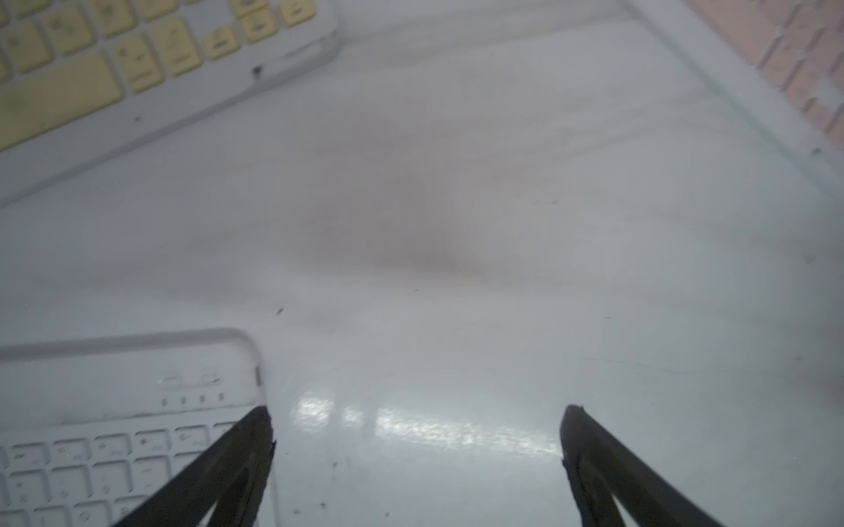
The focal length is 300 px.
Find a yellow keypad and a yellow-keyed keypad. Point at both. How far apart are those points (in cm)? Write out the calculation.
Yellow keypad: at (136, 61), depth ≈ 12.1 cm
Yellow-keyed keypad: at (221, 42), depth ≈ 12.3 cm
Gap in the image plane ≈ 3.4 cm
Depth gap = 12.3 - 12.1 = 0.2 cm
Straight-line distance = √(gap in the image plane² + depth gap²) = √(3.4² + 0.2²) = 3.4 cm
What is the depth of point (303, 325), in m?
0.139
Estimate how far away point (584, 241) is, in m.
0.148
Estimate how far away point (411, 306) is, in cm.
14.3
